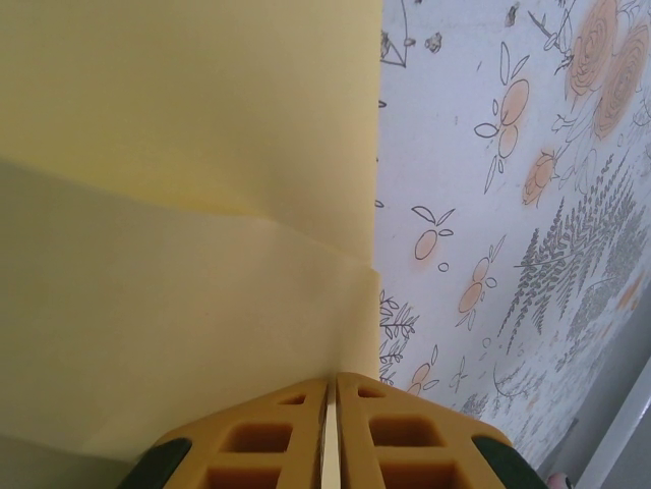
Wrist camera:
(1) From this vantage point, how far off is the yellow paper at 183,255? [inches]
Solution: Its depth is about 2.2 inches.
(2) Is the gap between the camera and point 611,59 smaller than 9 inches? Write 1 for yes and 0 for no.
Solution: 1
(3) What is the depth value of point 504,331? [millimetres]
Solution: Point 504,331 sits about 171 millimetres away.
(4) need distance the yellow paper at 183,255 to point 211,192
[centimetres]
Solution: About 0.9 centimetres, straight-line.
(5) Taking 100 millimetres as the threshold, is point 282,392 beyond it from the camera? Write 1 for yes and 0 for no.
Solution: 0
